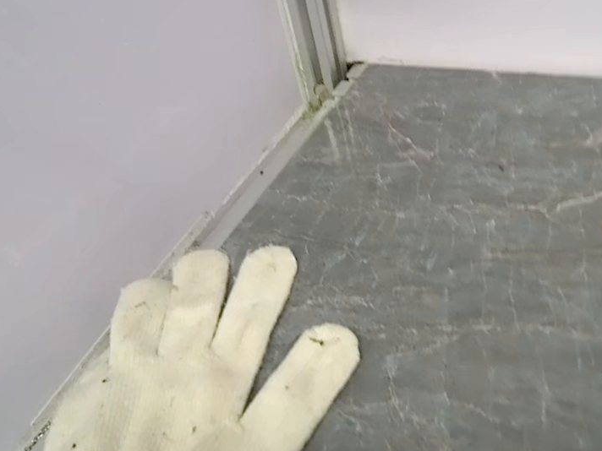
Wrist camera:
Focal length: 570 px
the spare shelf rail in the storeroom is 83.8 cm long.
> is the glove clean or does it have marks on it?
a few dark marks
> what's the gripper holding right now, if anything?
there's no gripper in view, just a gloved hand that isn't gripping anything.
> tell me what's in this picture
a hand in an off-white knit glove is over a grey, marble-patterned surface, next to pale panels that meet at a corner with a metal-looking frame.
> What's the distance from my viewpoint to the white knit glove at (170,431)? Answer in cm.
26.2 centimetres
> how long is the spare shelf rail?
83.8 cm
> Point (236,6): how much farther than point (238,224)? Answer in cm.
7.8 centimetres
